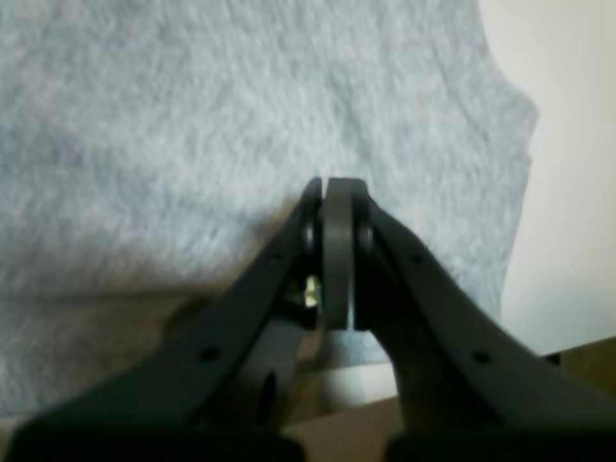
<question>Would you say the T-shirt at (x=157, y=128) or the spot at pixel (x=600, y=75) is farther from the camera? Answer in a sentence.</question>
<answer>The spot at pixel (x=600, y=75), it's more distant.</answer>
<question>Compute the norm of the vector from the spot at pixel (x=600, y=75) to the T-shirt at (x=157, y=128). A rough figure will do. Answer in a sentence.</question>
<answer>It comes to 0.20 meters.</answer>
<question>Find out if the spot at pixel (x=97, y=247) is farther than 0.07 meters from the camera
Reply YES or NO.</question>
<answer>YES</answer>
